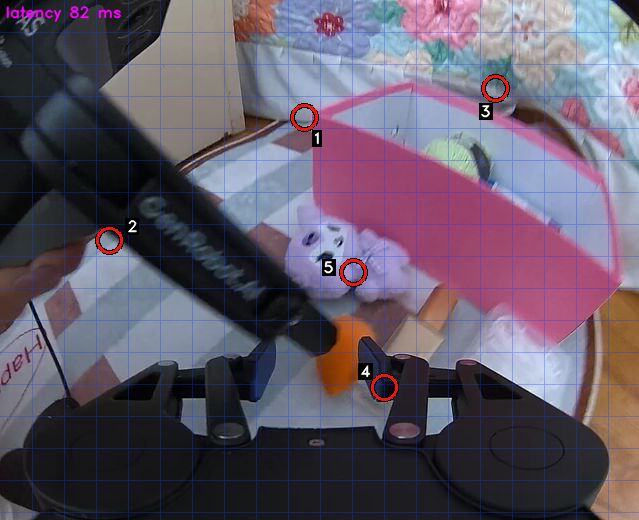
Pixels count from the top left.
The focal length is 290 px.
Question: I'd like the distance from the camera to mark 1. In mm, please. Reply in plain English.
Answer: In this image, the depth of mark 1 is roughly 454 millimetres.

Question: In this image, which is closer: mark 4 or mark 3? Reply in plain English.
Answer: Between mark 4 and mark 3, the one that comes first in depth is mark 4.

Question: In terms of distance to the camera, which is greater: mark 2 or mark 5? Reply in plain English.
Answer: Measured from the camera, the farther of mark 2 and mark 5 is mark 2.

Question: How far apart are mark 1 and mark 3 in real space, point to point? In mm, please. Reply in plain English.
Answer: In the real scene, mark 1 and mark 3 are separated by 315 millimetres, point to point.

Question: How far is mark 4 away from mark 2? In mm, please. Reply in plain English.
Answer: The estimated distance from mark 2 to mark 4 is 351 millimetres.

